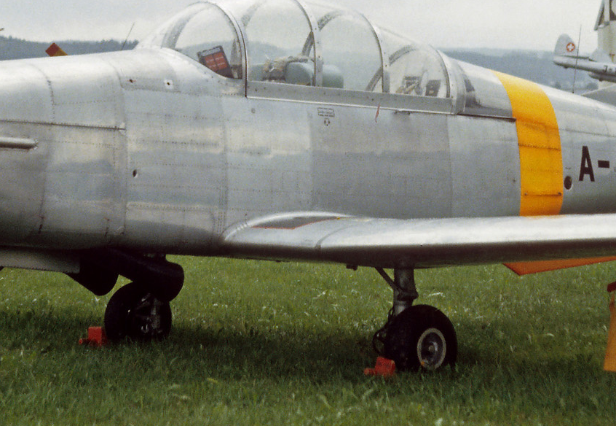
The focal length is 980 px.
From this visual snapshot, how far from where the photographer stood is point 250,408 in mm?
5412

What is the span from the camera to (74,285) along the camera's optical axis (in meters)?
10.5

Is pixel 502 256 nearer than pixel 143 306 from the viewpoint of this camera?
Yes

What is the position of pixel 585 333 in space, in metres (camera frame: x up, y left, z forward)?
(-0.93, -2.14, 7.54)

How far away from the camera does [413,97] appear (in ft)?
23.7

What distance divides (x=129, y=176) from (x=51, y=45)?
53.5 inches

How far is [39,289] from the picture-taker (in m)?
10.1

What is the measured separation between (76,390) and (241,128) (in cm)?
189

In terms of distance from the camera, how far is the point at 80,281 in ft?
23.3

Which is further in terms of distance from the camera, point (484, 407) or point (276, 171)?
point (276, 171)

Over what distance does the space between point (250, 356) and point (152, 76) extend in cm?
201

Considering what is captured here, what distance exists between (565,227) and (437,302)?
12.2ft

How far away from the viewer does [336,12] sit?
7.01 meters

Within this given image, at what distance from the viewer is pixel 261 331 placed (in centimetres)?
783

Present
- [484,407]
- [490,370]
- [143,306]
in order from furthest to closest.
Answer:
[143,306] > [490,370] > [484,407]

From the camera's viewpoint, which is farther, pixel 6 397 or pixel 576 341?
pixel 576 341

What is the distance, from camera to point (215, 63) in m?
6.58

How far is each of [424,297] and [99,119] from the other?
4.41 metres

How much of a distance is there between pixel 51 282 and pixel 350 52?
4.99 meters

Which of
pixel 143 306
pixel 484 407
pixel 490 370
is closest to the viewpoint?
pixel 484 407

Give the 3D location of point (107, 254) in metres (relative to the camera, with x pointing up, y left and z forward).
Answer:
(-0.27, 1.35, 6.86)

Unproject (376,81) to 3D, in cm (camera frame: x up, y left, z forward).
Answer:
(95, -49, 704)

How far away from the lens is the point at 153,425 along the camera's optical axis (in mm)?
5135
